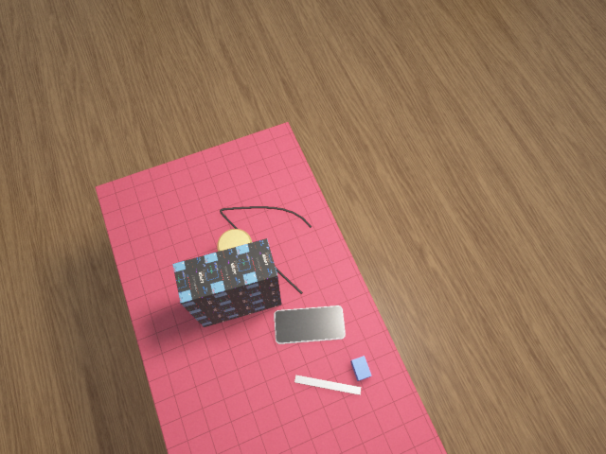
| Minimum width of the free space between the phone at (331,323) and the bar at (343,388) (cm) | 7 |
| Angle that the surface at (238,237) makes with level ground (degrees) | 0 |
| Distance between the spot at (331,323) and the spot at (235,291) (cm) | 27 |
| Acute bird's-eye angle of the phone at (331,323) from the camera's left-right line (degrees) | 5 |
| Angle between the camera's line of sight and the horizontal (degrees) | 67 |
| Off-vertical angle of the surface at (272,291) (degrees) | 0 |
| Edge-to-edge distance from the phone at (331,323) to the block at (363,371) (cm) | 5 |
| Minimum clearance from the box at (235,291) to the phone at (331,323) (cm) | 1 |
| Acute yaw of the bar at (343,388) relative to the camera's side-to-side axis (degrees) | 10 |
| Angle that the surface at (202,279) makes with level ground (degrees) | 0 |
